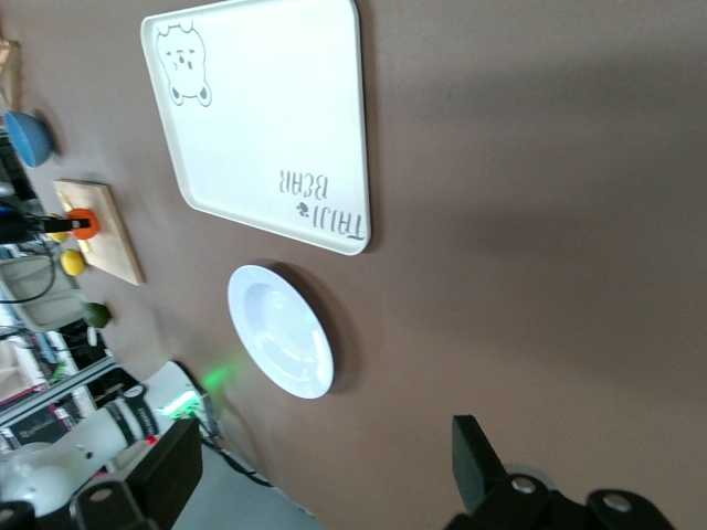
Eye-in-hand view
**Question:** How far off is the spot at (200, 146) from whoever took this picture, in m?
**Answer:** approximately 0.609 m

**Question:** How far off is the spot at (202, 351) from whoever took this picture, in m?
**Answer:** approximately 0.939 m

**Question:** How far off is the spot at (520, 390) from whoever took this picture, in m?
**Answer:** approximately 0.421 m

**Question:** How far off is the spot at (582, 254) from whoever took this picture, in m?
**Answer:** approximately 0.331 m

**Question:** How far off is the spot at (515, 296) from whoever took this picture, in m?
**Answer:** approximately 0.384 m

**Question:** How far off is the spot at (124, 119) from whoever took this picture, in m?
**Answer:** approximately 0.743 m

